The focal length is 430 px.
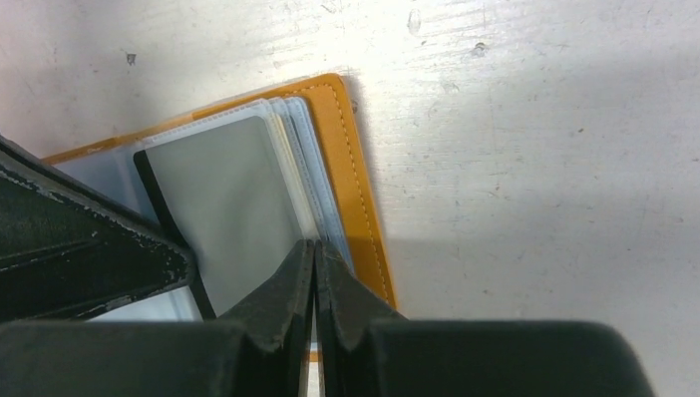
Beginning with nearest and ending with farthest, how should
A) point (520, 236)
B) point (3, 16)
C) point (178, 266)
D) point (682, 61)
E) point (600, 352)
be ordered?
point (600, 352) < point (682, 61) < point (520, 236) < point (178, 266) < point (3, 16)

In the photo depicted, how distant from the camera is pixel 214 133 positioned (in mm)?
156

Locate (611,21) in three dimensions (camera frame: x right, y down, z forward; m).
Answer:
(0.069, -0.047, 0.118)

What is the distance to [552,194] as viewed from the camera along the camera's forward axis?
0.13m

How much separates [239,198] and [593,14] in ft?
0.41

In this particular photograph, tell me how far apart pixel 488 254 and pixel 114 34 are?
0.540ft

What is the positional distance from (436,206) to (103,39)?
0.485 feet

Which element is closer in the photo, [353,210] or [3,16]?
[353,210]

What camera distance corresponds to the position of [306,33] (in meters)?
0.14

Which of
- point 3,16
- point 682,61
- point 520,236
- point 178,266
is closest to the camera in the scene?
point 682,61

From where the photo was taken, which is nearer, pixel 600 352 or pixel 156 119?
pixel 600 352

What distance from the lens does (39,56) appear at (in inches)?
7.16

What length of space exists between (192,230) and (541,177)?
127 mm

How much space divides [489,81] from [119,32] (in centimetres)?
14.2

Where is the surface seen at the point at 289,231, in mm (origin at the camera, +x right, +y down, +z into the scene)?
(-22, 12, 158)

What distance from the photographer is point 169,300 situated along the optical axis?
0.18 metres

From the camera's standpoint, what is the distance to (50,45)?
179mm

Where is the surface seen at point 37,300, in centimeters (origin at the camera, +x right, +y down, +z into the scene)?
(-10.1, 3.3, 13.2)

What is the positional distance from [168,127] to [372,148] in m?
0.08

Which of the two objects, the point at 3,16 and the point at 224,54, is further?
the point at 3,16

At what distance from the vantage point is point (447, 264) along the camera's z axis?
0.15 meters

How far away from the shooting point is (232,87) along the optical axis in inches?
6.15

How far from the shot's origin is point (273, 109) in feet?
0.48
